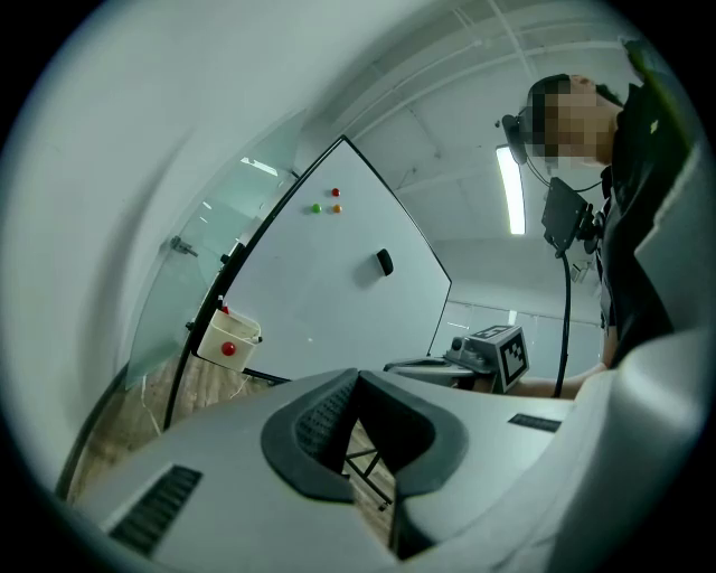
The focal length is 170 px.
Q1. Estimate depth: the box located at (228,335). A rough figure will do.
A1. approx. 30 cm

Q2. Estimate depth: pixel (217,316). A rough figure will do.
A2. approx. 32 cm

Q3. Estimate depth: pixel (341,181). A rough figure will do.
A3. approx. 55 cm

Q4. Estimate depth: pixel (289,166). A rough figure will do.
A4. approx. 161 cm

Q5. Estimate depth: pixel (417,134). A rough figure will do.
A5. approx. 183 cm

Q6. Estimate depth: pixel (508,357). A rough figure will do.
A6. approx. 16 cm

